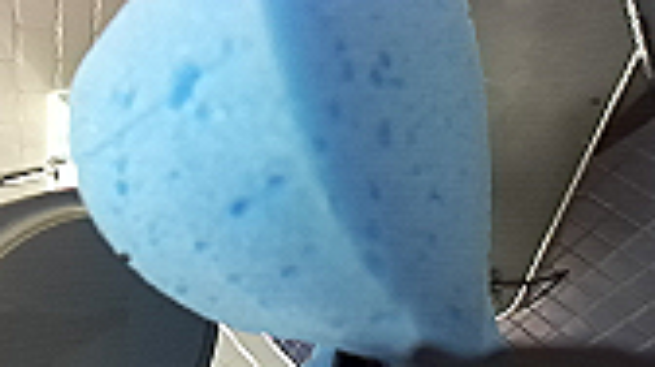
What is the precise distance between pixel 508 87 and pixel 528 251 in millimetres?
200

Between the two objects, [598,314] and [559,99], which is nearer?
[559,99]

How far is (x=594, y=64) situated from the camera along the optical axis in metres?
0.347

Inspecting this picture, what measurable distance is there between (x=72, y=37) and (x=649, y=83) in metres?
1.049

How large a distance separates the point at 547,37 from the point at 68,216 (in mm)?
451

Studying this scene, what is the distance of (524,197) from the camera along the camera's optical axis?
1.322 ft

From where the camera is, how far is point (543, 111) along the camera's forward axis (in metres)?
0.377

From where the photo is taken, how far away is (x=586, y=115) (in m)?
0.358

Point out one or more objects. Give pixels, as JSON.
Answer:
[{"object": "white rail", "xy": [586, 165]}, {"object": "blue sponge", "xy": [286, 169]}]

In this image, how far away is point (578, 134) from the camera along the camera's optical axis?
36.5 cm

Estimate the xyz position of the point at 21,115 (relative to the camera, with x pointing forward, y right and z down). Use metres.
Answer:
(0.832, -0.731, -0.176)

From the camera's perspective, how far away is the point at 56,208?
13.9 cm

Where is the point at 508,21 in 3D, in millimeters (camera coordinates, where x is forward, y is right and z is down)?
(382, 215, -186)

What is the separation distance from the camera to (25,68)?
795 millimetres

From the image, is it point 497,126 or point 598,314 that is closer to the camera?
point 497,126

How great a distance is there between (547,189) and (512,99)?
0.111 meters

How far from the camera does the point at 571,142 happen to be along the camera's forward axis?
1.214 ft
